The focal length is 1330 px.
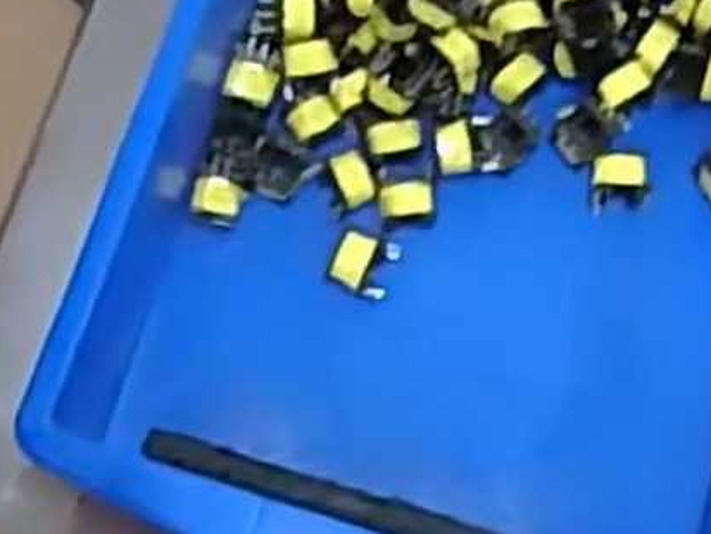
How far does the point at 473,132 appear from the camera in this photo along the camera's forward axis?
19.21 inches

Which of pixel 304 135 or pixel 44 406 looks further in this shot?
pixel 304 135

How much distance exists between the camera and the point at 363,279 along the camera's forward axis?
479 mm

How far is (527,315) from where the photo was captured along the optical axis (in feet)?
1.61

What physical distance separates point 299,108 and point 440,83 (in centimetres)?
5.2

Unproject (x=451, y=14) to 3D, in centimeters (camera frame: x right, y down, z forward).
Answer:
(3.4, -8.8, 46.9)

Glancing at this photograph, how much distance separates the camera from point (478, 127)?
488 millimetres

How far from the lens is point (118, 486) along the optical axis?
384 millimetres

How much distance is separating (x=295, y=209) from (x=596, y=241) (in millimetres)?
112

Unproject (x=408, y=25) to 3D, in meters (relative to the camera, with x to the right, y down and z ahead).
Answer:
(0.019, -0.087, 0.483)

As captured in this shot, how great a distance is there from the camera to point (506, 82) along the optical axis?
49.5 cm

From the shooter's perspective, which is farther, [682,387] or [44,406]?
[682,387]

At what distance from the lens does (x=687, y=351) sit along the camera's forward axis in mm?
483

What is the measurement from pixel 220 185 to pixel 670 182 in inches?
6.56

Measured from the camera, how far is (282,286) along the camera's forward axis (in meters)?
0.48

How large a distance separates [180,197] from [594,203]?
0.500 feet

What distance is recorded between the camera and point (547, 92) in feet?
1.65

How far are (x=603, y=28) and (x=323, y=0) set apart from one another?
103mm

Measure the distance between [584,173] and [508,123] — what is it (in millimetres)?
35

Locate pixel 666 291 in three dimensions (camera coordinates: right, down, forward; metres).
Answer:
(0.115, 0.009, 0.490)

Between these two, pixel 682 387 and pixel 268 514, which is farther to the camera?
pixel 682 387
